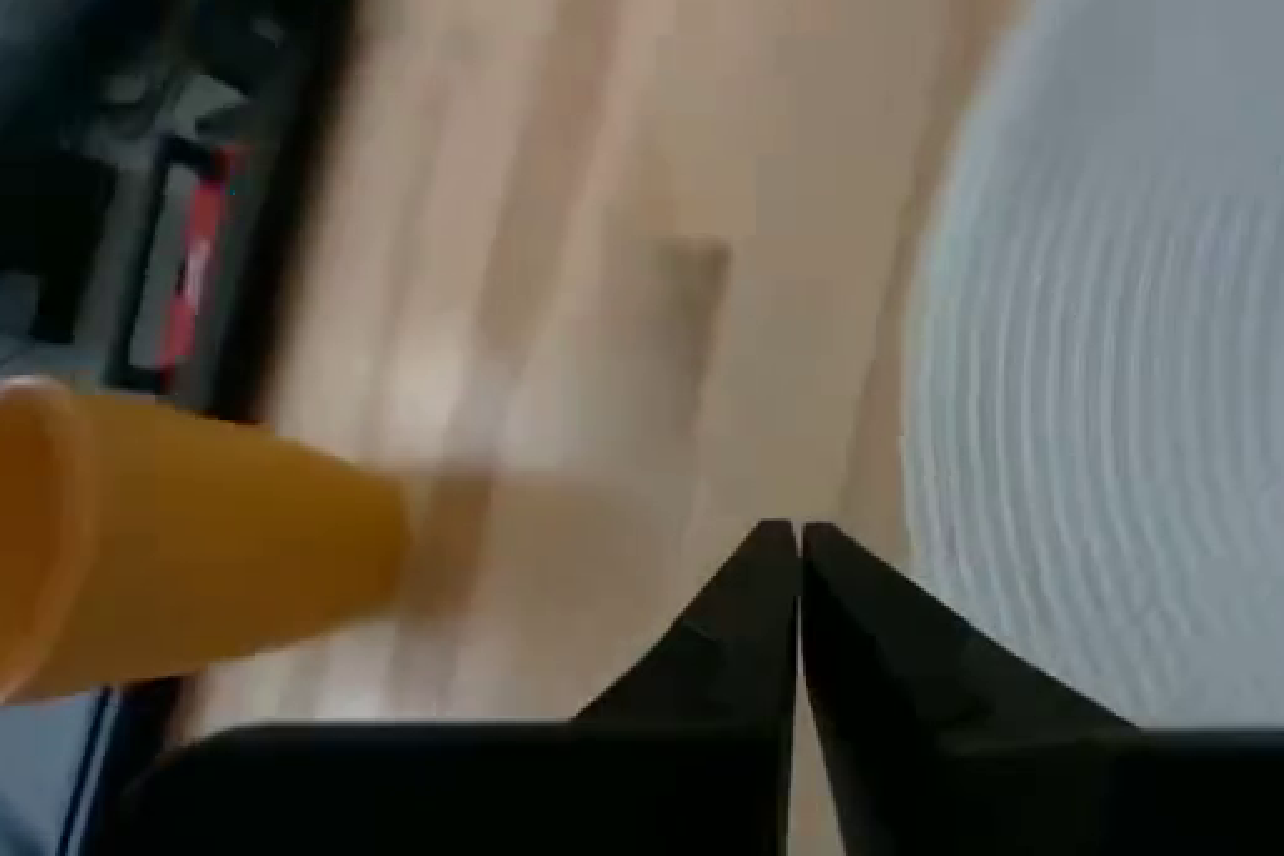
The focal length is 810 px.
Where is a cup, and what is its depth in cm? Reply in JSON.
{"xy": [156, 541], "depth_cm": 19.0}
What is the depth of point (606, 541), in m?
0.24
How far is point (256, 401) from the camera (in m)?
0.32
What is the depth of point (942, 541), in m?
0.19
